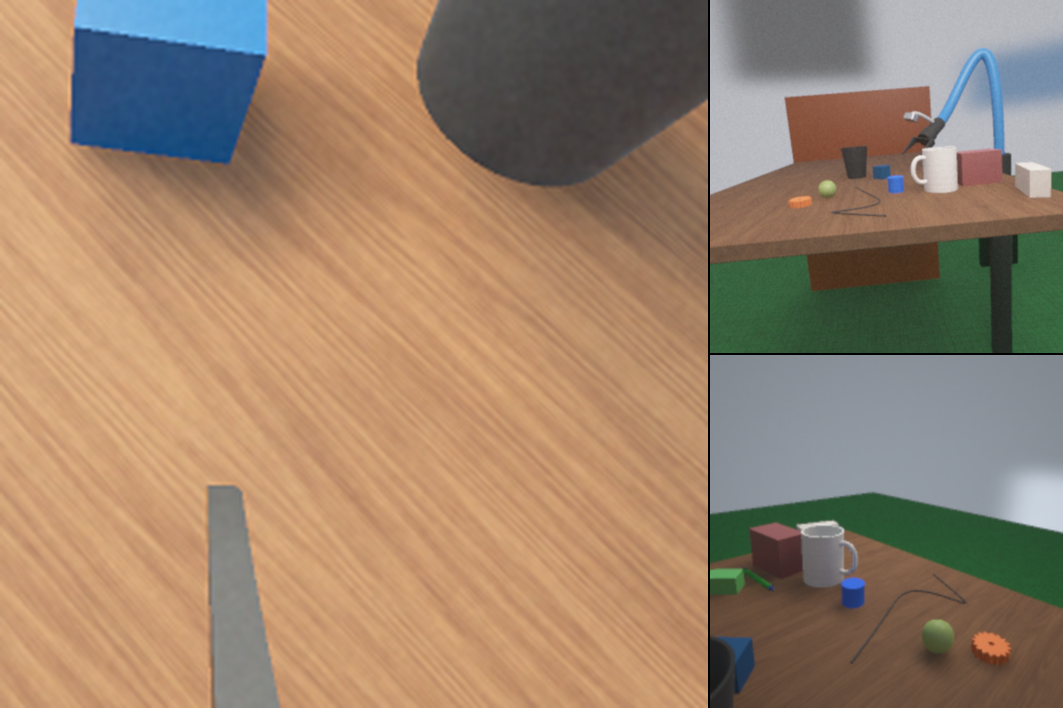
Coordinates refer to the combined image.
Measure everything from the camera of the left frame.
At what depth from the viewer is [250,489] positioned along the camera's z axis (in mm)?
182

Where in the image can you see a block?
(167, 26)

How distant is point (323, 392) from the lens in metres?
0.20

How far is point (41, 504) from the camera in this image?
0.17 m

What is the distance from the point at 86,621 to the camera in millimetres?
161

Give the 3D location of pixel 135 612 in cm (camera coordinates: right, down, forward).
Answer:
(-4.3, 5.1, 16.5)

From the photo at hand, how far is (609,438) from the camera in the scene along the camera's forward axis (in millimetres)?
217

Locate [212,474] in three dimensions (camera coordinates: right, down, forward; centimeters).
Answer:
(-3.1, 2.6, 18.0)

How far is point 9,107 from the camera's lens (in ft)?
0.65

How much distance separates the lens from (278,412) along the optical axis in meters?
0.19

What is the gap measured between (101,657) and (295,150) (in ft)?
0.43

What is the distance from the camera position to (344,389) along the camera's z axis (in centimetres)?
19.8
